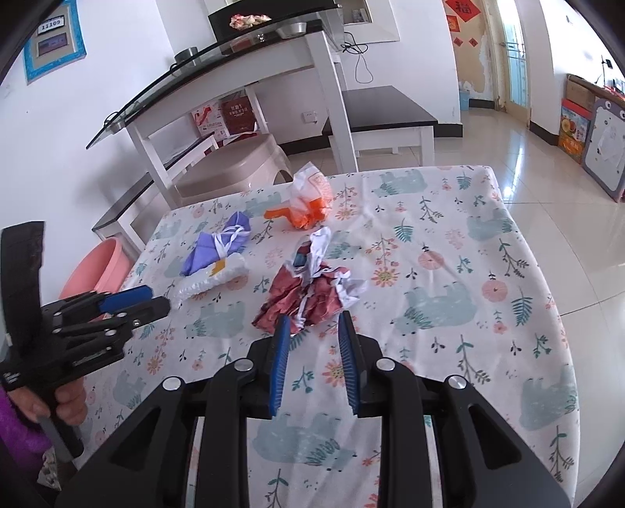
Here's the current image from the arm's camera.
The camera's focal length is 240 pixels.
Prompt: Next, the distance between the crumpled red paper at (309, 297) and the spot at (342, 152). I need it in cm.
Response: roughly 48.4 centimeters

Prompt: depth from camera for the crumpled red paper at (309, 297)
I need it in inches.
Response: roughly 6.5 inches

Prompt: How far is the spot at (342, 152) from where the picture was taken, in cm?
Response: roughly 55.0 centimeters

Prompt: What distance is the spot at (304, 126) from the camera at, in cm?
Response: roughly 158.5 centimeters

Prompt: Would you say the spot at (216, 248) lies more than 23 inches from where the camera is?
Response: no

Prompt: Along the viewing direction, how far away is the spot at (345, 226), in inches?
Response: roughly 9.4 inches

